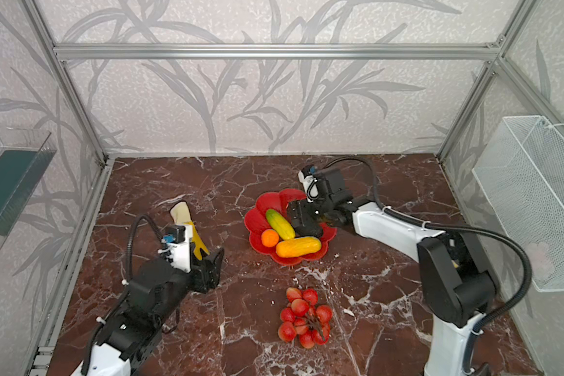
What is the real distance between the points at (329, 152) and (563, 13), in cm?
68.4
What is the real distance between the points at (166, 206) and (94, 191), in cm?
28.3
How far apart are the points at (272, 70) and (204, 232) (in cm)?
50.9
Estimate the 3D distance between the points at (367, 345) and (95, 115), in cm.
101.8
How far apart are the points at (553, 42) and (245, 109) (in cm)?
79.0
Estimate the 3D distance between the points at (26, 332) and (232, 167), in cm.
72.5
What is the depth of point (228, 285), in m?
0.943
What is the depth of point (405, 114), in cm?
116.7
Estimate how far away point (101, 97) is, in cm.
109.1
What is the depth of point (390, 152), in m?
1.257
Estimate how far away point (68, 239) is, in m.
1.074
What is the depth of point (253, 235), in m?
0.988
